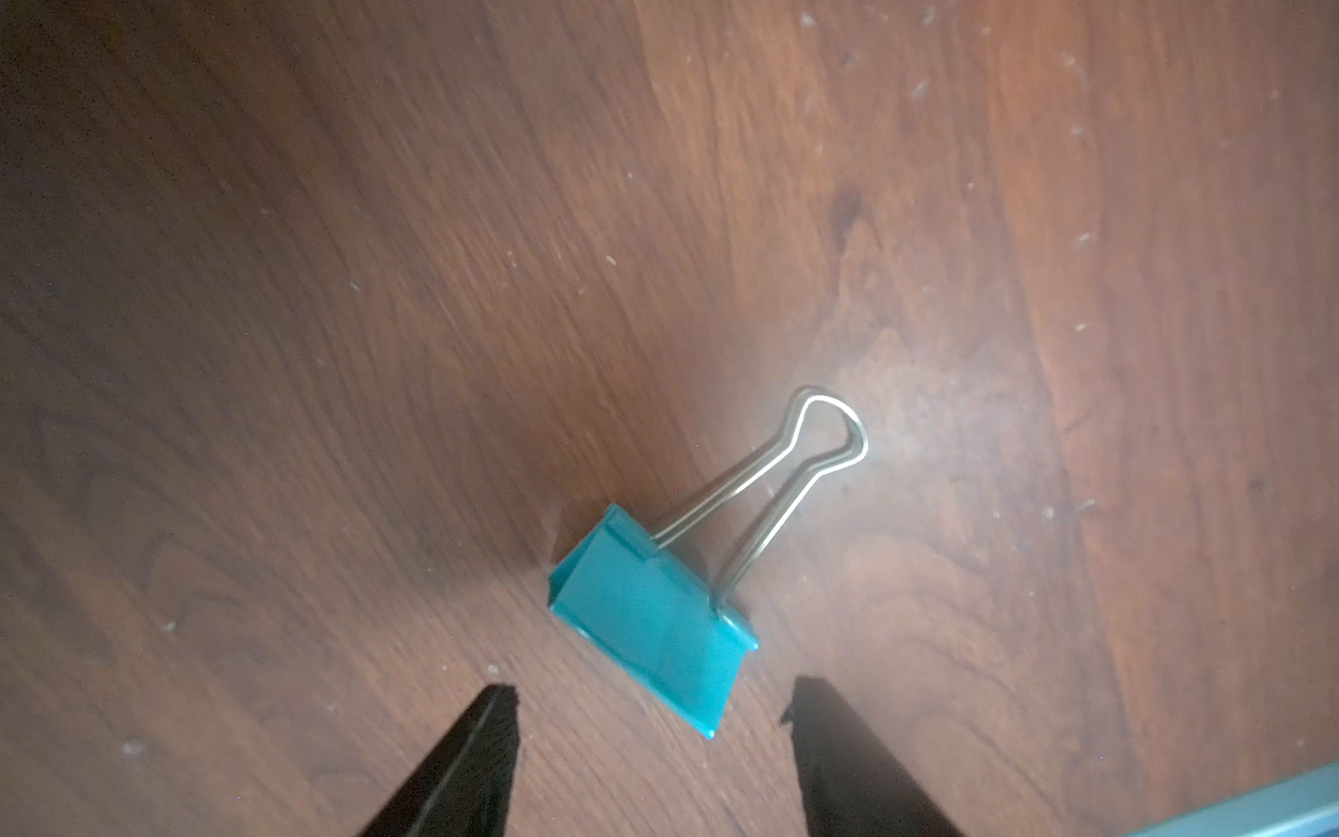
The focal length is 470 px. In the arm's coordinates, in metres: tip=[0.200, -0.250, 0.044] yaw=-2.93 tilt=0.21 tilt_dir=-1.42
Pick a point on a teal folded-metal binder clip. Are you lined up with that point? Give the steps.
Teal folded-metal binder clip: pixel (625, 594)
Going straight down, the gripper lands at: (660, 634)
Gap right in the image ≈ -0.009 m
Gap up in the image ≈ 0.007 m
Image right, in the arm's axes = (cos(yaw), sin(yaw)) = (cos(-2.93), sin(-2.93)) = (-0.978, -0.210)
Image up, in the arm's axes = (-sin(yaw), cos(yaw)) = (0.210, -0.978)
Move = gap right · image right + gap up · image up = -0.009 · (-0.978, -0.210) + 0.007 · (0.210, -0.978) = (0.010, -0.005) m
Goal = tip + move = (0.200, -0.250) + (0.010, -0.005) = (0.210, -0.255) m
Length of the move = √(0.010² + (-0.005)²) = 0.011 m
Lined up (within 0.02 m)? 0.011 < 0.02, so yes
